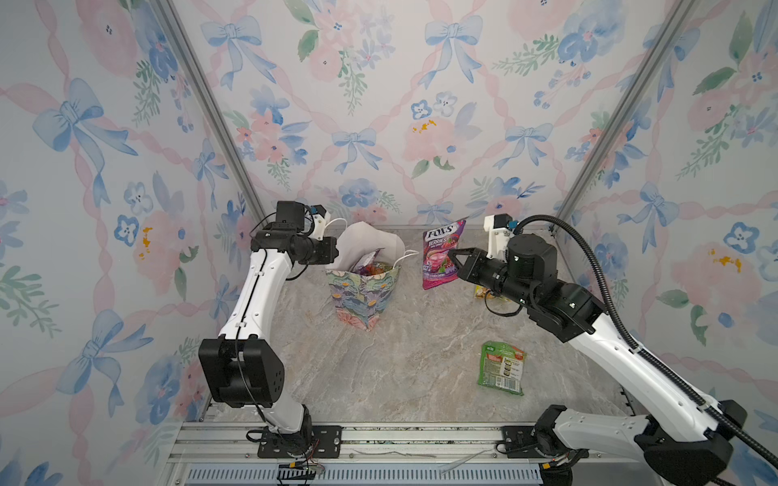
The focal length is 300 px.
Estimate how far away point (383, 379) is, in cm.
85.8
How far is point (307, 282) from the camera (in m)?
1.06
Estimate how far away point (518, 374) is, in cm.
85.3
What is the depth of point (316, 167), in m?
1.06
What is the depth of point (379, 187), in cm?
113.5
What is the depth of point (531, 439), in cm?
75.6
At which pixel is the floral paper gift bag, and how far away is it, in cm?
(362, 298), 82.5 cm
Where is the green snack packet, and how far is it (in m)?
(502, 365), 0.874 m
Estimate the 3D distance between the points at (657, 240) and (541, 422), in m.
0.56
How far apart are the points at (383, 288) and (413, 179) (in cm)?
47.5
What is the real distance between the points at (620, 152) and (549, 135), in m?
0.21
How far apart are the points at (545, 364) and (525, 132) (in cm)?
71.7
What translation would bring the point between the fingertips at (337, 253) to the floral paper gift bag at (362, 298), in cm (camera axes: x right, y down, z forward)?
7.1, 12.4, -1.2
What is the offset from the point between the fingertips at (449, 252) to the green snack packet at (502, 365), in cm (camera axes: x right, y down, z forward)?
19.1, 32.2, 20.7
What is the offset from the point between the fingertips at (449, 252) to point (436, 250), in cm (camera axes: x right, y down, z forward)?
-2.4, -0.6, 3.7
